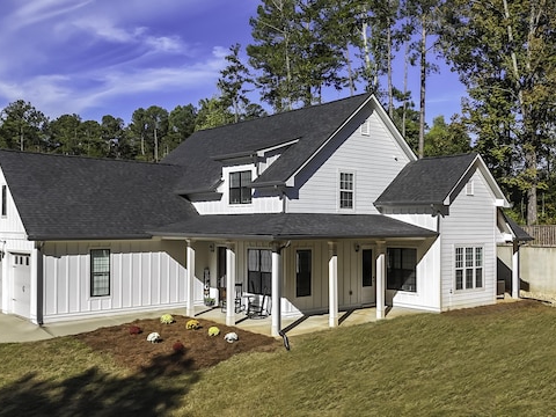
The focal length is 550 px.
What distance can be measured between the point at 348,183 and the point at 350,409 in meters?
10.5

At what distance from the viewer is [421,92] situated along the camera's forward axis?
37875mm

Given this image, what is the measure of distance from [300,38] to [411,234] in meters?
27.6

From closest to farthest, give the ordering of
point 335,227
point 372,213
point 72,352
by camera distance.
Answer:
1. point 72,352
2. point 335,227
3. point 372,213

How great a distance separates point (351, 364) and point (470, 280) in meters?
8.87

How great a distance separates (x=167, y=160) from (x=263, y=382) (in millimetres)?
17913

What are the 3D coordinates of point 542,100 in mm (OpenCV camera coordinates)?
(15035, -6152, 30905)

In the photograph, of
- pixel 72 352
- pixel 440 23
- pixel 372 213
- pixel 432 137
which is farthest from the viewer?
pixel 432 137

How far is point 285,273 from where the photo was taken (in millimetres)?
17608

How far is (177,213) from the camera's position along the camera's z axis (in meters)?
21.6

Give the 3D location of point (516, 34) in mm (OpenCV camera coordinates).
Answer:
(14380, -10531, 32878)

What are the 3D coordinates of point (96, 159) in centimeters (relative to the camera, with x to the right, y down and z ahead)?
(-760, -206, 2294)

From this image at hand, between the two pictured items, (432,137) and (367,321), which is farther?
(432,137)

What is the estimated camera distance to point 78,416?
1016 centimetres

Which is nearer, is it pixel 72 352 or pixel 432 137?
pixel 72 352

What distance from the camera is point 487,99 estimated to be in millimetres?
34104

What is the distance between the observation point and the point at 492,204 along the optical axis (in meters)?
20.6

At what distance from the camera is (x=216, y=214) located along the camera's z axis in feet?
68.5

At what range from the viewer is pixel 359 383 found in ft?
37.7

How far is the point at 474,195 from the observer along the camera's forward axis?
65.3ft

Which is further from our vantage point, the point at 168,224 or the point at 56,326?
the point at 168,224

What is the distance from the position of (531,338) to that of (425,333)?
2.83m

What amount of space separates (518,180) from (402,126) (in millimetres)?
13884
